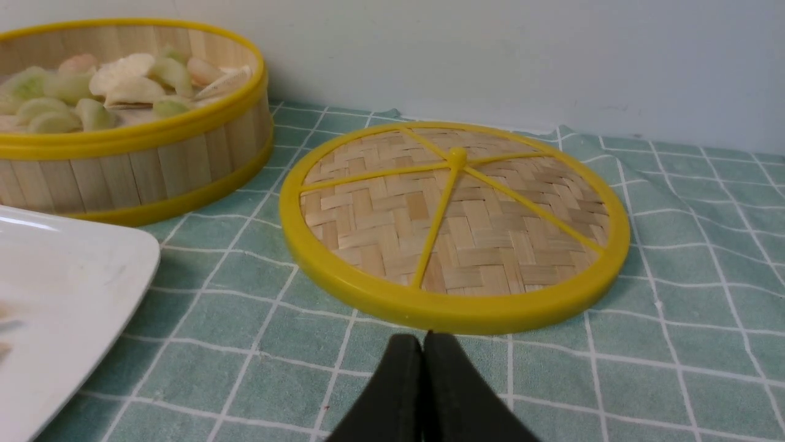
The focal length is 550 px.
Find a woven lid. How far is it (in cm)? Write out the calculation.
Position in the image: (448, 207)
Edge pixels: (301, 193), (609, 230)
Size in pixels = √((609 - 301)² + (230 - 193)²) = 310 px
True size ≈ 20.8 cm
Depth = focal length × true size / size in pixels = 550 × 20.8 / 310 = 36.9 cm
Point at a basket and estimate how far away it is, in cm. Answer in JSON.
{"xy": [129, 175], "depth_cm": 36.3}
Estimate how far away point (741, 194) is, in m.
0.463
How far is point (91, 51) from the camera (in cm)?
50.2
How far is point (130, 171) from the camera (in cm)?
36.2
